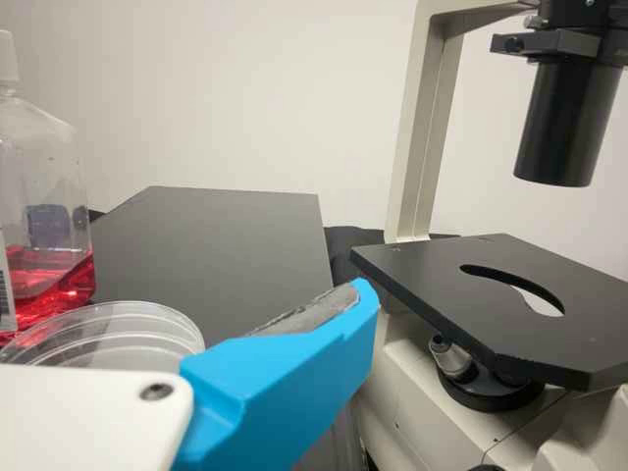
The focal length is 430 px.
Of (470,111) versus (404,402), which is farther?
(470,111)

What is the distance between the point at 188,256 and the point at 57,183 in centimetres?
15.0

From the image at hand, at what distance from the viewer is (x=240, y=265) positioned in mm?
370

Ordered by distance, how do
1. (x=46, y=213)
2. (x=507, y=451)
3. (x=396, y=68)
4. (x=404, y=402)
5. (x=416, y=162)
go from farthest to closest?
(x=396, y=68)
(x=416, y=162)
(x=404, y=402)
(x=507, y=451)
(x=46, y=213)

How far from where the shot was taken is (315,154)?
1040mm

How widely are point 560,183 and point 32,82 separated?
1.145 m

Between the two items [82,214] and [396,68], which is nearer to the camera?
[82,214]

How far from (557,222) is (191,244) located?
1004mm

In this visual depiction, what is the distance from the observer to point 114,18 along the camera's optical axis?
95.4 cm

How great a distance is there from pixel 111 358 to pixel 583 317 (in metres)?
0.276

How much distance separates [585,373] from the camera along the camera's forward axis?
0.703 ft

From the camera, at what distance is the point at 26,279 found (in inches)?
9.15

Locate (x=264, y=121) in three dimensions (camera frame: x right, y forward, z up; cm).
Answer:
(-11.9, 101.6, 26.9)

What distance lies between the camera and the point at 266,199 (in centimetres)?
59.9

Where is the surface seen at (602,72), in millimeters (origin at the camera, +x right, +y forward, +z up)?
(164, 246, 92)

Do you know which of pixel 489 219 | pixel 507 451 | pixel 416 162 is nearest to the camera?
pixel 507 451

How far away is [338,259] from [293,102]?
0.400 m

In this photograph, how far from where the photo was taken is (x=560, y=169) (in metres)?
0.265

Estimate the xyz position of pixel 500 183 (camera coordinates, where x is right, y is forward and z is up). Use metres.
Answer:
(0.463, 1.069, 0.126)

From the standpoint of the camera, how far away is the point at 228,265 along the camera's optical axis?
0.368 meters

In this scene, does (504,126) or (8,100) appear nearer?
(8,100)

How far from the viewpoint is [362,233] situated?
1031 mm

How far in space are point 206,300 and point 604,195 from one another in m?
1.106
